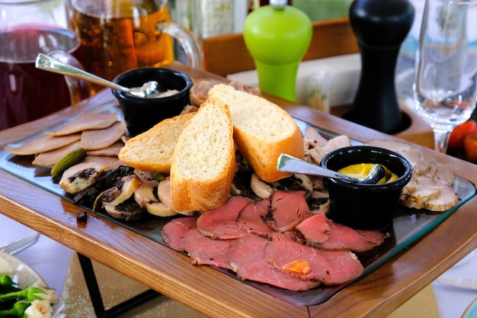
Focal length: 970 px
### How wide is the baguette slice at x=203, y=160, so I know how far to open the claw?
5.3 centimetres

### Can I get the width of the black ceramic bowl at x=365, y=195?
7.0 centimetres

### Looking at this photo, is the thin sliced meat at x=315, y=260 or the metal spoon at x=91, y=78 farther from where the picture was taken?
the metal spoon

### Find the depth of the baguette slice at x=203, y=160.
83.7 centimetres

